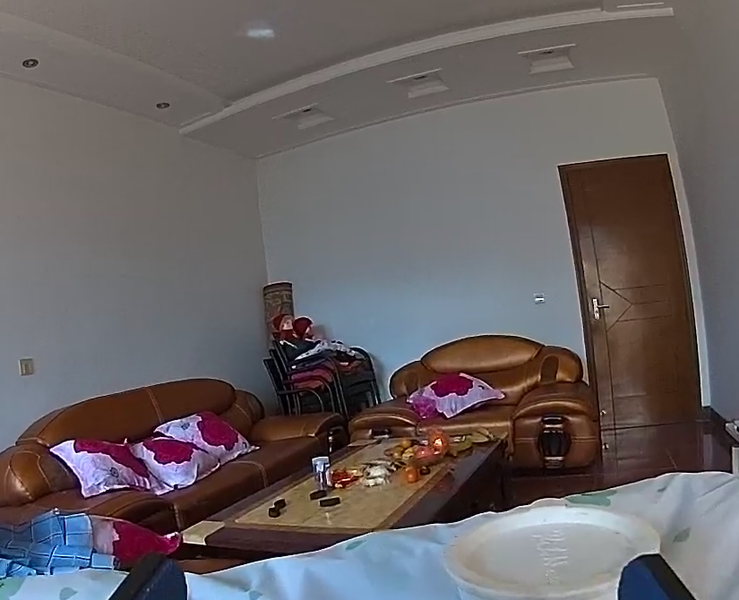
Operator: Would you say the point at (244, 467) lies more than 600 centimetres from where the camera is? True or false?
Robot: false
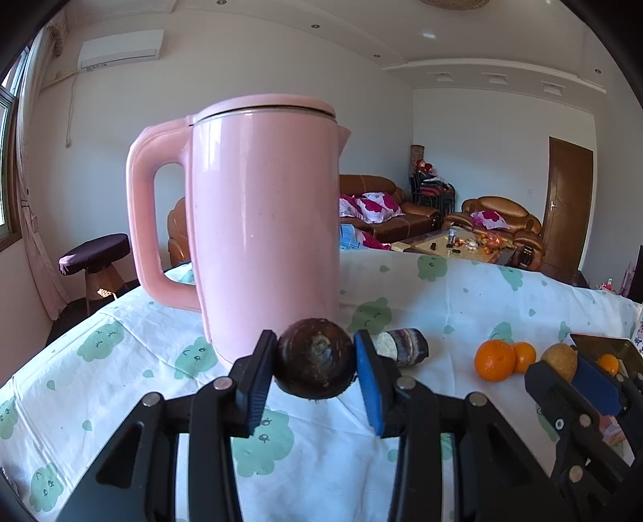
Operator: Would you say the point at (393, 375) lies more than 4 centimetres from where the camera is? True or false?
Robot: true
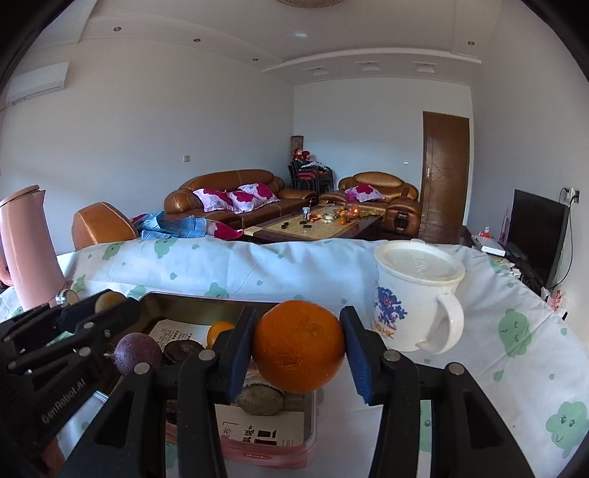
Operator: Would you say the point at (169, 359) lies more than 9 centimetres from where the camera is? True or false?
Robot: true
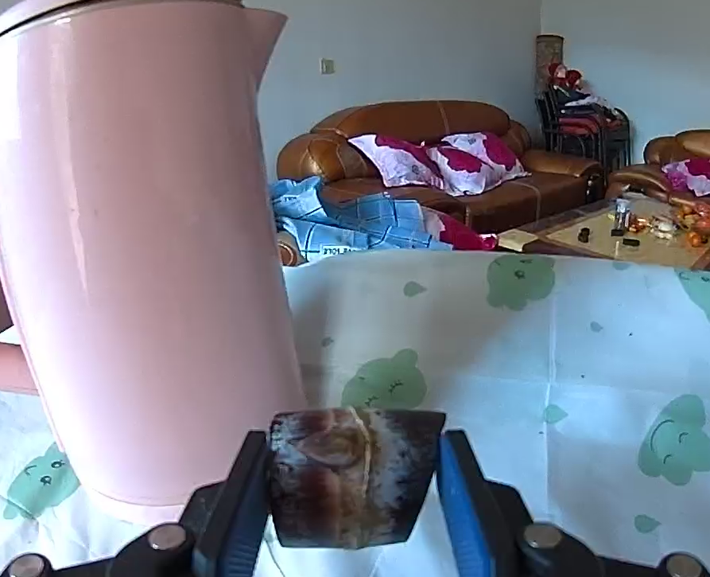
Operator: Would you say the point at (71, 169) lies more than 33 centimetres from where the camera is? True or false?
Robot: false
